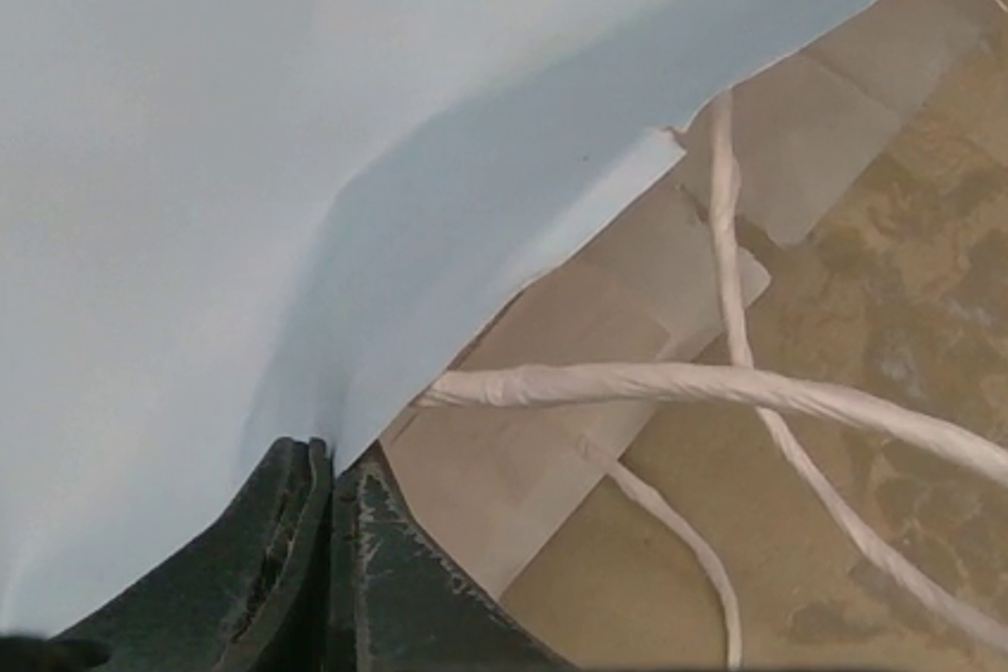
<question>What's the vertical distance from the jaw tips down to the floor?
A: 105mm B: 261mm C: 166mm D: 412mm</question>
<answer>C</answer>
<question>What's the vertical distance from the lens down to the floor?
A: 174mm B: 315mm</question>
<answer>B</answer>
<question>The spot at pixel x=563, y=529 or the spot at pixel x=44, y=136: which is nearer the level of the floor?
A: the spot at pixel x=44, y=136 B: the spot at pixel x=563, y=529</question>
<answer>B</answer>
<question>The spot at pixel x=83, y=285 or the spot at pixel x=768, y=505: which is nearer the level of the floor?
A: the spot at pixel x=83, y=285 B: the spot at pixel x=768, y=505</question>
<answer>B</answer>
